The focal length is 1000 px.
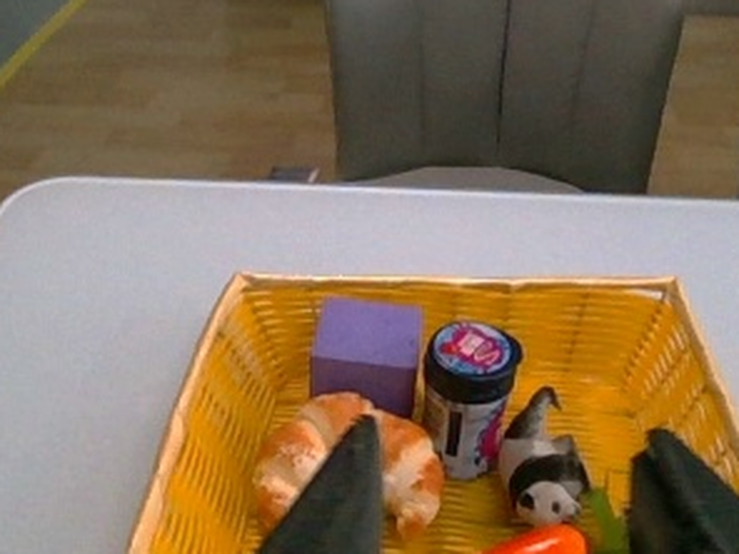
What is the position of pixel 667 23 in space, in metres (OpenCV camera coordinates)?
(0.345, -0.293, 1.128)

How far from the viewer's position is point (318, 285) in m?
0.607

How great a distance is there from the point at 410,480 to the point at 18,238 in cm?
44.1

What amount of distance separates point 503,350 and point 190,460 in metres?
0.164

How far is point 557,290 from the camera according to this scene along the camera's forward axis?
1.960 feet

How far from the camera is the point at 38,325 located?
698 mm

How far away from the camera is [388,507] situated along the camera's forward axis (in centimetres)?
50.6

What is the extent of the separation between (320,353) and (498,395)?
97 millimetres

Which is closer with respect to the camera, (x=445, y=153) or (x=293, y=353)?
(x=293, y=353)

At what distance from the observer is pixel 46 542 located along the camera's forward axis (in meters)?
0.529

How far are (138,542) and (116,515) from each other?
12.4 centimetres

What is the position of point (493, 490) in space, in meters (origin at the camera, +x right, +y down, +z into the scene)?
(0.066, 0.114, 0.534)

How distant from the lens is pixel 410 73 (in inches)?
51.14

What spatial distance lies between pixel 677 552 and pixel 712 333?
62.4 cm

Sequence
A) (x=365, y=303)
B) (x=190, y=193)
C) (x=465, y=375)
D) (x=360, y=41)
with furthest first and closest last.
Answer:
1. (x=360, y=41)
2. (x=190, y=193)
3. (x=365, y=303)
4. (x=465, y=375)

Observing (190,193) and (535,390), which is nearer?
(535,390)

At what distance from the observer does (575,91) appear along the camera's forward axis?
1249mm

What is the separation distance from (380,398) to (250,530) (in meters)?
0.095

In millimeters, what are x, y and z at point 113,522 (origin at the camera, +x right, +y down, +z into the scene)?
(-136, 130, 538)

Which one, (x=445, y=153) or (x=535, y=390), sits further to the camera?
(x=445, y=153)

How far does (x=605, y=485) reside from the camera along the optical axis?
0.532m

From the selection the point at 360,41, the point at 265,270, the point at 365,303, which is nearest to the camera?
the point at 365,303

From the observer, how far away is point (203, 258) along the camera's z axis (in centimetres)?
76.6
